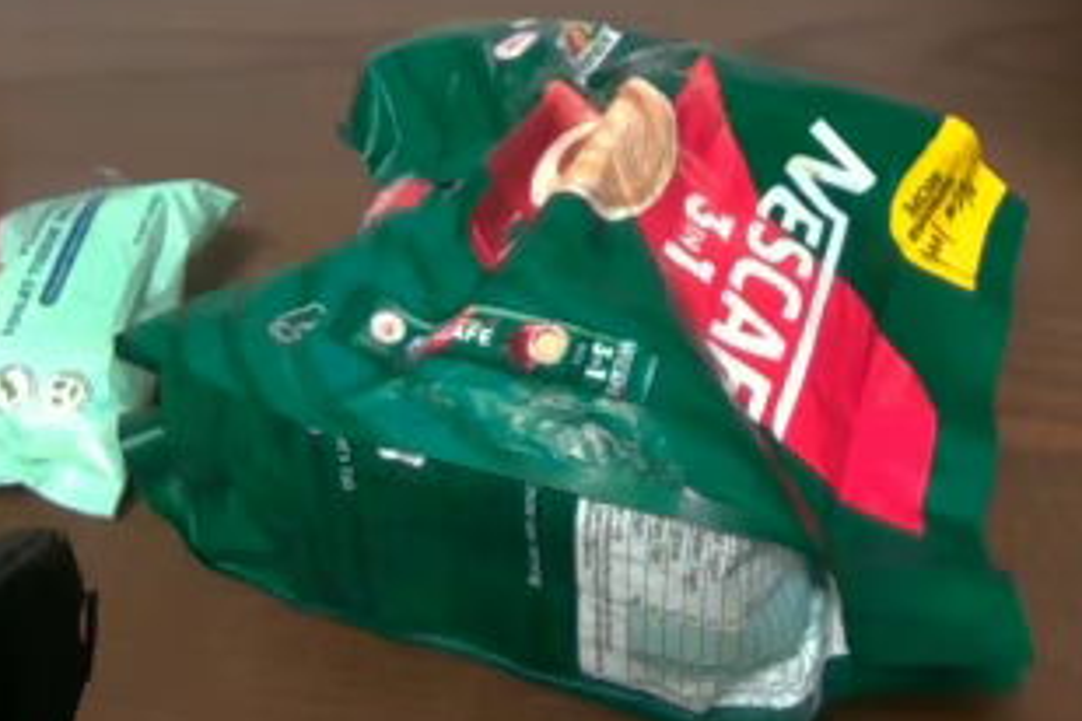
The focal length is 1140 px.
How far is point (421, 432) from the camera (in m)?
0.239
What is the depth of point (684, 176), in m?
0.312
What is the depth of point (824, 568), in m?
0.232
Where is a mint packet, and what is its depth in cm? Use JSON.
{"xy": [26, 400], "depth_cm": 32.6}
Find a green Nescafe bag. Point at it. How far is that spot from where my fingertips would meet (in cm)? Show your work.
Where the fingertips would meet: at (634, 597), depth ≈ 9.5 cm
Green Nescafe bag: at (579, 435), depth ≈ 23.3 cm
Ahead = object depth − fingertip depth = 23.3 − 9.5 = 13.8 cm
Right of the fingertips ≈ -1.3 cm
Down from the fingertips ≈ 1.6 cm
Straight-line distance = √(ahead² + right² + down²) = √(13.8² + (-1.3)² + 1.6²) = 14.0 cm
